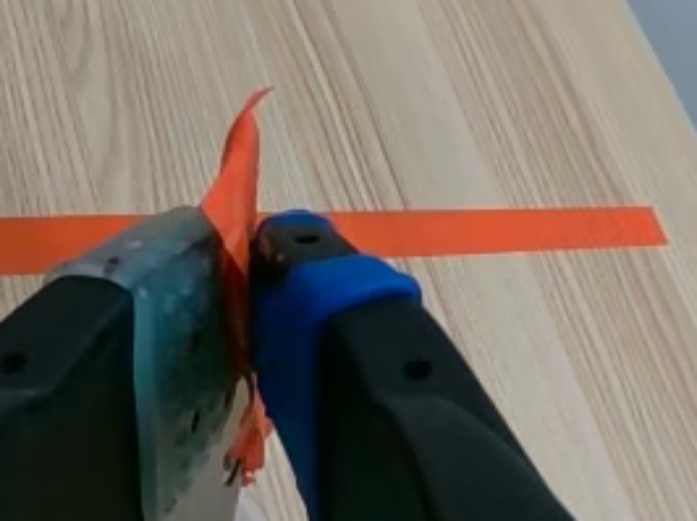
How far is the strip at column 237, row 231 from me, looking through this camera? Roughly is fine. 13 cm
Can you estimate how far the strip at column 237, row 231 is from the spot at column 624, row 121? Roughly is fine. 40 cm
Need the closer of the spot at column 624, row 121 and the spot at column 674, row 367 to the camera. the spot at column 674, row 367
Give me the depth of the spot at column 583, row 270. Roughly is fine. 42 cm
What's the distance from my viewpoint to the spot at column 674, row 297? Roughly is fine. 44 cm
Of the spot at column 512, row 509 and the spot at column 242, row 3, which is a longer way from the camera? the spot at column 242, row 3
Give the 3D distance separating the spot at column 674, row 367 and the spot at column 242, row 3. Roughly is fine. 23 cm
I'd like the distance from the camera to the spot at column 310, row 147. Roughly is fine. 38 cm
